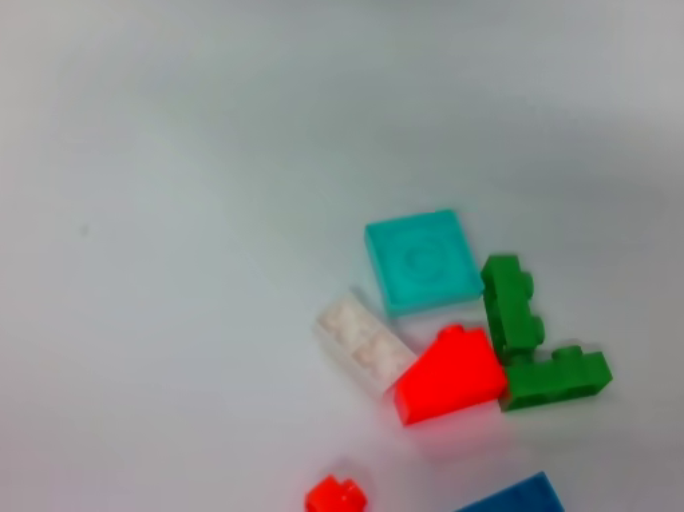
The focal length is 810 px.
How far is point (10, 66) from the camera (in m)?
0.315
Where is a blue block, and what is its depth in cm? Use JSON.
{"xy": [423, 264], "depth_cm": 26.4}
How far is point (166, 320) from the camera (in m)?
0.263
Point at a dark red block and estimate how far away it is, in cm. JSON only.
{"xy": [459, 374], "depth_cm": 24.1}
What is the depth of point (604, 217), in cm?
28.9
